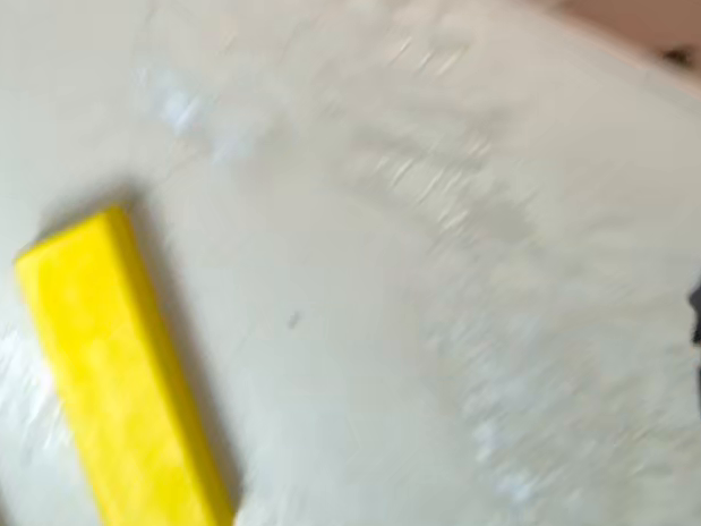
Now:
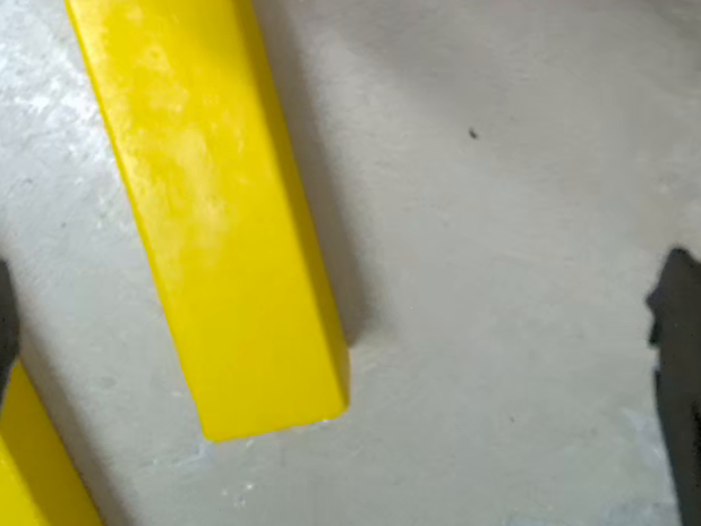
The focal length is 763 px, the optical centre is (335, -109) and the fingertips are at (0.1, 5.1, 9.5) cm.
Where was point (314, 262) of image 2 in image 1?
[190, 433]
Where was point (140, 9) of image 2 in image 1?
[60, 262]
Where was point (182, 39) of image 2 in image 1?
[86, 278]
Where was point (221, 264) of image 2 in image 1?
[125, 441]
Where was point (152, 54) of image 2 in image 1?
[68, 293]
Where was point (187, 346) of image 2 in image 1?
[106, 513]
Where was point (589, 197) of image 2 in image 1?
[382, 357]
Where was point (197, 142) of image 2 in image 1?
[101, 351]
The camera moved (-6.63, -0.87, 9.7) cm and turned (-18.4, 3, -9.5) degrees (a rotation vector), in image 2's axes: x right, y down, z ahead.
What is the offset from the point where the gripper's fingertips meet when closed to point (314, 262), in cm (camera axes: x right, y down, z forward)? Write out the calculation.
Same point in image 1: (190, 433)
Lens distortion: small
With the camera's turn undone = (190, 433) rotated by (18.4, -3, 9.5) degrees = (115, 101)
Parallax in x = 115 - 314 = -199 px
Pixels from centre = 115 - 335 = -220 px
Depth = (focal length × move right - pixels from centre × move ahead) / parallax = (763 × (-6.63) - (-220) × 9.7) / (-199) = (-5058.69 - (-2134)) / (-199) = -2924.69 / (-199) = 14.7 cm
Right of the camera ≈ -0.4 cm
Down from the camera ≈ 6.7 cm
From the fingertips = (right, down, depth) - fingertips = (-0.4, 6.7, 14.7) - (0.1, 5.1, 9.5) = (-0.5, 1.6, 5.2) cm
Between the fingers? no
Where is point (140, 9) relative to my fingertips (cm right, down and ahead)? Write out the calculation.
Same point in image 1: (60, 262)
Lens distortion: small
With the camera's turn undone = (60, 262) rotated by (18.4, -3, 9.5) degrees = (5, -51)
Parallax in x = 5 - 140 = -135 px
Pixels from centre = 5 - 335 = -330 px
Depth = (focal length × move right - pixels from centre × move ahead) / parallax = (763 × (-6.63) - (-330) × 9.7) / (-135) = (-5058.69 - (-3201)) / (-135) = -1857.69 / (-135) = 13.8 cm
Right of the camera = (x - centre x) × depth / focal length = (140 - 335) × 13.8 / 763 = -3.5 cm
Down from the camera = (y - centre y) × depth / focal length = (9 - (-109)) × 13.8 / 763 = 2.1 cm
From the fingertips = (right, down, depth) - fingertips = (-3.5, 2.1, 13.8) - (0.1, 5.1, 9.5) = (-3.6, -3.0, 4.3) cm
Between the fingers? no
